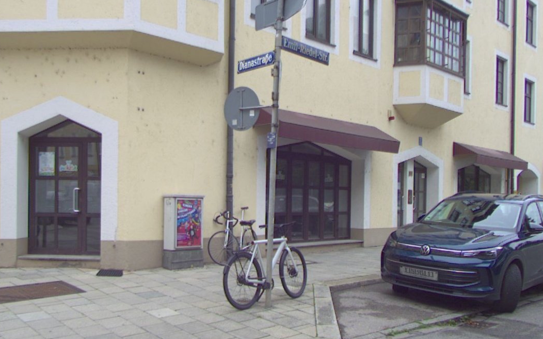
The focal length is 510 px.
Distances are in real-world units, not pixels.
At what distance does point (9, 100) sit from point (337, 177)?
855 centimetres

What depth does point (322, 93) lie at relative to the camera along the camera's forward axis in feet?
43.0

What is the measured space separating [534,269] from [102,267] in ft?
22.9

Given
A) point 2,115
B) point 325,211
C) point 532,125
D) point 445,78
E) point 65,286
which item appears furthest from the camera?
point 532,125

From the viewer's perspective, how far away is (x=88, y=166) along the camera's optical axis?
30.2 ft

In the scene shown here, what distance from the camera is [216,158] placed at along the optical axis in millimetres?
10409

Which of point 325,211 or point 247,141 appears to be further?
point 325,211

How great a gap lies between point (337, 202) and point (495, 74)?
1066 cm

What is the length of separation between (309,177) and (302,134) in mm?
4808

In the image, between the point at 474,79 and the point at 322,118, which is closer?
the point at 322,118

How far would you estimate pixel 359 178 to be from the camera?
14.6 metres

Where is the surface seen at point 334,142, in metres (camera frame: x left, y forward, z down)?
(-1.39, 12.03, -0.59)

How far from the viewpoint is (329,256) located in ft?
38.6

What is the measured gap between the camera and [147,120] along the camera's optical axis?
9.19m

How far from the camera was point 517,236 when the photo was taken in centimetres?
792

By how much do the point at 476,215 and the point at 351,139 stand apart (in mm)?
3636

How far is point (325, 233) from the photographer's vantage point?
15.4m

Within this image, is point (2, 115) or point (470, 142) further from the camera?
point (470, 142)

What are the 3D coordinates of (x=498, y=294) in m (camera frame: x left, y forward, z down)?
(-3.04, 7.29, 1.65)

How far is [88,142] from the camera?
9.26m

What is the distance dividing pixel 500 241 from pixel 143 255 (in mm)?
5693

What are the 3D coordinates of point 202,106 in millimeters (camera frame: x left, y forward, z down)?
(1388, 10157, -1202)

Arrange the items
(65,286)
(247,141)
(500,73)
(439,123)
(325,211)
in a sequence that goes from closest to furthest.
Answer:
(65,286) < (247,141) < (325,211) < (439,123) < (500,73)
